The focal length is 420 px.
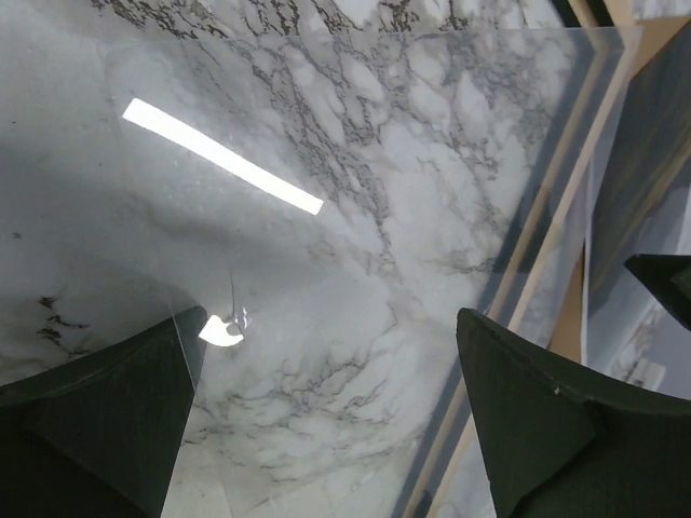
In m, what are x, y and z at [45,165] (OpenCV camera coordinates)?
(-0.080, -0.026, 0.110)

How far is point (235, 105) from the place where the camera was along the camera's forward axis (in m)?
0.138

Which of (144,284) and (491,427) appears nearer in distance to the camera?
(491,427)

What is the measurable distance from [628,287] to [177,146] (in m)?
0.545

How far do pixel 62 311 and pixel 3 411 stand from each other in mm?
69

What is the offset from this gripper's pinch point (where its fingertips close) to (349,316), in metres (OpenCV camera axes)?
(0.007, 0.007, 0.056)

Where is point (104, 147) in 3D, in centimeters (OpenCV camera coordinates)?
(-6.9, -3.3, 11.7)

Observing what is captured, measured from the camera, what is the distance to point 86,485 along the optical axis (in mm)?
83

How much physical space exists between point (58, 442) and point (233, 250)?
0.088 meters

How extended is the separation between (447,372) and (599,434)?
0.228 m

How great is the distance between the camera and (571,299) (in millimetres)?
388

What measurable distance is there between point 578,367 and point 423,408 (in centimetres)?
20.2

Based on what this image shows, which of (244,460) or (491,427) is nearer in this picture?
(491,427)

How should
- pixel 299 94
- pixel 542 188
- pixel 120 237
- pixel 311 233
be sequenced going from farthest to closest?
pixel 542 188 > pixel 311 233 > pixel 299 94 > pixel 120 237

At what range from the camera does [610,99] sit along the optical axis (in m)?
0.262

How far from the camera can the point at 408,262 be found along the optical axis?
22.2 cm

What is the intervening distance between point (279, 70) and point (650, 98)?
366 millimetres

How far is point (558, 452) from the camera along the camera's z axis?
0.078 m

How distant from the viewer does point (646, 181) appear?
0.423 meters

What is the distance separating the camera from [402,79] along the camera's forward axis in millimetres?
180

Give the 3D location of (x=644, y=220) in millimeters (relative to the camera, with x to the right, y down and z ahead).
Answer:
(325, -48, 461)

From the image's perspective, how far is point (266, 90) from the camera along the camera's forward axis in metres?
0.143

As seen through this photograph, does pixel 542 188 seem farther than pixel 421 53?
Yes

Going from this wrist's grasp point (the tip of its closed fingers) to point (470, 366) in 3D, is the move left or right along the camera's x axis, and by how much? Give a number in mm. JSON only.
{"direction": "right", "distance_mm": 45}

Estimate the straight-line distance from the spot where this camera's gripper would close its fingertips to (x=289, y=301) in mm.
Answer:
34

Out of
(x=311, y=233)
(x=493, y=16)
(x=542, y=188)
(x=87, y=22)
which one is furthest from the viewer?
(x=542, y=188)

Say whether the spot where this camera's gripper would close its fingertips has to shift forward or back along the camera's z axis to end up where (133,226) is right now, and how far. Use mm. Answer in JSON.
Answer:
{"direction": "back", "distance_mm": 20}
